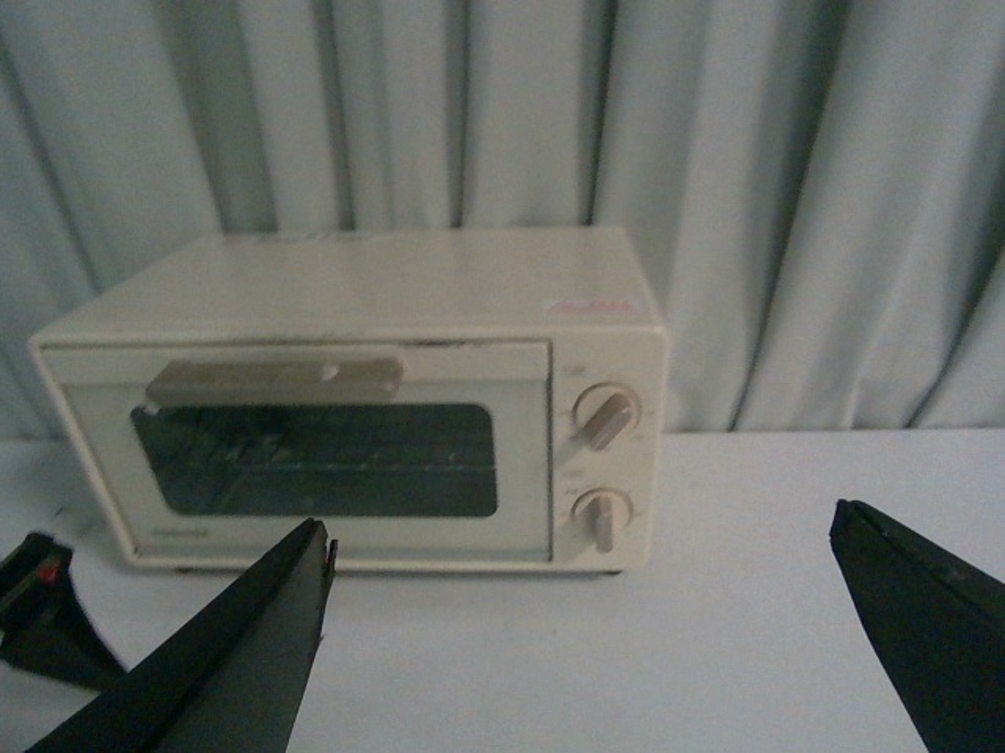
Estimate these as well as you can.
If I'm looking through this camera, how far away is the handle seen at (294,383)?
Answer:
About 0.324 metres.
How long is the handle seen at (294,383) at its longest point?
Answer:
About 0.135 metres.
